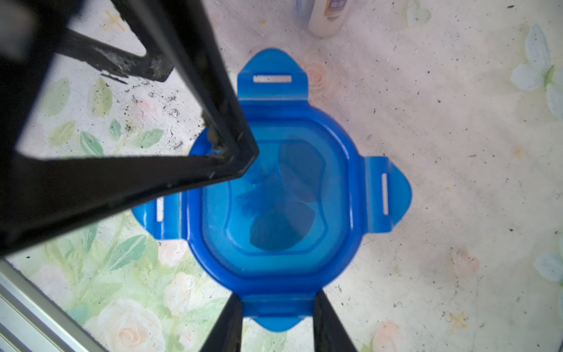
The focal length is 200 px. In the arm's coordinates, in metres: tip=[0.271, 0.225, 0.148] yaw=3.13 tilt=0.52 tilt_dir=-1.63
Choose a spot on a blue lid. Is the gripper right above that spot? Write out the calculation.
Blue lid: pixel (251, 242)
Going straight down, the gripper lands at: (277, 296)
Gap right in the picture ≈ -0.012 m
Gap up in the picture ≈ 0.026 m
Picture right, in the arm's axes = (cos(yaw), sin(yaw)) = (cos(3.13), sin(3.13)) = (-1.000, 0.012)
Picture up, in the arm's axes = (-sin(yaw), cos(yaw)) = (-0.012, -1.000)
Move = gap right × picture right + gap up × picture up = -0.012 × (-1.000, 0.012) + 0.026 × (-0.012, -1.000) = (0.012, -0.026) m
New position = tip + move = (0.271, 0.225) + (0.012, -0.026) = (0.283, 0.199) m
Length of the move = √(0.012² + (-0.026)²) = 0.029 m
Lined up (within 0.02 m)? 0.029 ≥ 0.02, so no
